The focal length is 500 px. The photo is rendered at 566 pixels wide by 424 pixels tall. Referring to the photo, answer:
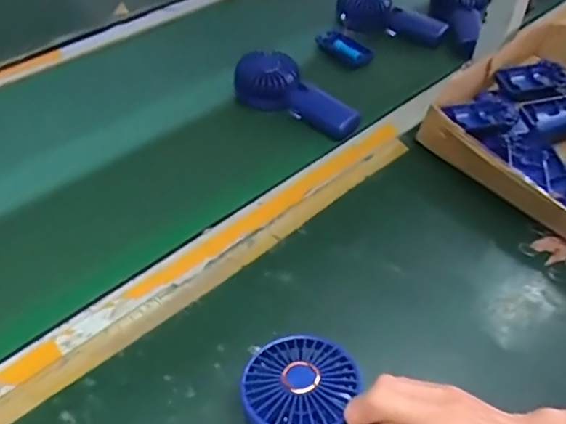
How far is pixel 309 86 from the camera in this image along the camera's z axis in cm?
65.7

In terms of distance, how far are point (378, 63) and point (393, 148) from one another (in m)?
0.365

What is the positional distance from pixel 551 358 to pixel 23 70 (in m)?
0.779

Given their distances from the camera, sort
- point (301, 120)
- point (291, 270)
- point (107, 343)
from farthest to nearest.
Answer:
point (301, 120) > point (291, 270) > point (107, 343)

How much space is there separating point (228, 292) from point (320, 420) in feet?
0.536

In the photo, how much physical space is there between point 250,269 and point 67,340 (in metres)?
0.172

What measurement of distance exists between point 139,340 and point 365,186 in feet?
0.890

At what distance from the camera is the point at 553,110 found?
0.666m

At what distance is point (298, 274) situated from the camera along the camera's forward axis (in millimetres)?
481

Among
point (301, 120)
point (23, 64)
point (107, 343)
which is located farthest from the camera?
point (23, 64)

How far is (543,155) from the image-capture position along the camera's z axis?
58.4cm

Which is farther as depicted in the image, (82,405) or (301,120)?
(301,120)

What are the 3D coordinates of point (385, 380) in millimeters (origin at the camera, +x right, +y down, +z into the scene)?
(66, 108, 324)

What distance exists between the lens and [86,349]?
42.9 cm

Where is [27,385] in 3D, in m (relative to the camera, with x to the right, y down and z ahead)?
(-0.206, 0.140, 0.407)

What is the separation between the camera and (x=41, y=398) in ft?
1.317

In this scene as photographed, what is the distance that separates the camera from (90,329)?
44.2 centimetres

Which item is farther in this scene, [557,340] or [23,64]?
[23,64]

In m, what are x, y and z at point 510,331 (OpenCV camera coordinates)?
(0.218, 0.115, 0.484)

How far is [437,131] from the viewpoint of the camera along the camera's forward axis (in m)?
0.584

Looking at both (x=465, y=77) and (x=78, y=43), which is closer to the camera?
(x=465, y=77)

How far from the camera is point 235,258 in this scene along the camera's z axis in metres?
0.495

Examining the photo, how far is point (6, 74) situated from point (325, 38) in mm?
489
